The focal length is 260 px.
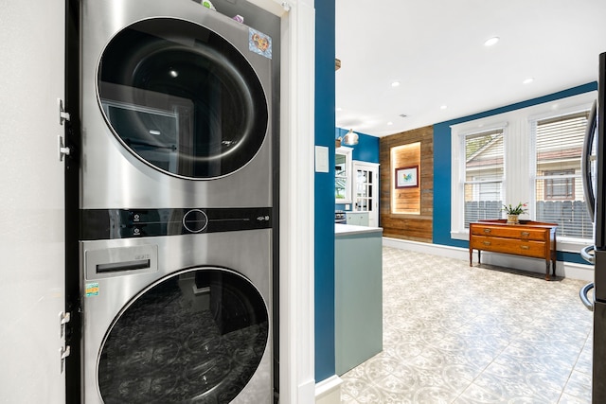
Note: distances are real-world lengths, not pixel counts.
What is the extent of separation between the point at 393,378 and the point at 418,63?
333 centimetres

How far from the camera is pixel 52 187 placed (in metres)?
0.53

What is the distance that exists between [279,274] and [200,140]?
0.65 m

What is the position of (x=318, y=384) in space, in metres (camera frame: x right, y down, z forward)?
(0.07, 0.86, 1.21)

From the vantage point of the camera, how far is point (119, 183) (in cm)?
72

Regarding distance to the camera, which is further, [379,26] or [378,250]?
[379,26]

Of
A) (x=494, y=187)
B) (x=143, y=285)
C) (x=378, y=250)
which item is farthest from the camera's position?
(x=494, y=187)

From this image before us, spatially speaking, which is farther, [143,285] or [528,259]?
[528,259]

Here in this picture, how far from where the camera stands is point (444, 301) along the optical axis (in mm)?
2824

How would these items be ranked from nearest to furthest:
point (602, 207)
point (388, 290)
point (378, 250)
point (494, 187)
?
1. point (602, 207)
2. point (378, 250)
3. point (388, 290)
4. point (494, 187)

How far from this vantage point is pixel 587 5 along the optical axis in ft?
7.05

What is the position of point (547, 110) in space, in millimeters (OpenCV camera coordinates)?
(3788, -1421, 3961)

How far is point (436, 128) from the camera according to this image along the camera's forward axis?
5.49 meters

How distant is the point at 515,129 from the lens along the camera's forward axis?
14.2 feet

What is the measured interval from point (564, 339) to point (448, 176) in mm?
3761

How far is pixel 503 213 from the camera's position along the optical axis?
15.0 ft

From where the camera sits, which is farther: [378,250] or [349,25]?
[349,25]

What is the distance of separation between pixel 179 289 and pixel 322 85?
1069 mm

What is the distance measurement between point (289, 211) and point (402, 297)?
2.43 meters

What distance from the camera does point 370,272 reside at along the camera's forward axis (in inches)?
69.2

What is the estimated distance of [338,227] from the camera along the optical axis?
1.84 meters

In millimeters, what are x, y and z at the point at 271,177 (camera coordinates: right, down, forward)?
(-127, -99, 1027)

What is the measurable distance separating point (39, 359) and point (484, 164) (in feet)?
19.5
